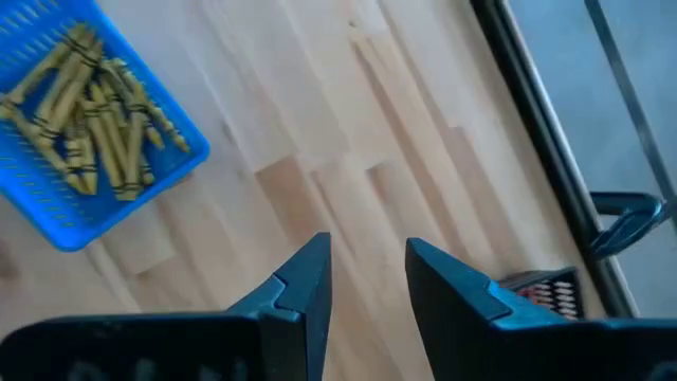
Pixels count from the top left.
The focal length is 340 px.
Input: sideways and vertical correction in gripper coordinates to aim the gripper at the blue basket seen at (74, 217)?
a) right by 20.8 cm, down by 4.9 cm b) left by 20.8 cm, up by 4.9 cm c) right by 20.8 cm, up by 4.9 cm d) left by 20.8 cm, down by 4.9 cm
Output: d
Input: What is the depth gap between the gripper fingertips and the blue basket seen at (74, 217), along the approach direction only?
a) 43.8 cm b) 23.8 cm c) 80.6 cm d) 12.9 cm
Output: d
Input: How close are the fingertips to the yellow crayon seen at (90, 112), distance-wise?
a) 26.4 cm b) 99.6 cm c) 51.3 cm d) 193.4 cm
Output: a
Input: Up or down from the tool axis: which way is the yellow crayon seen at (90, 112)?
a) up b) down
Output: a
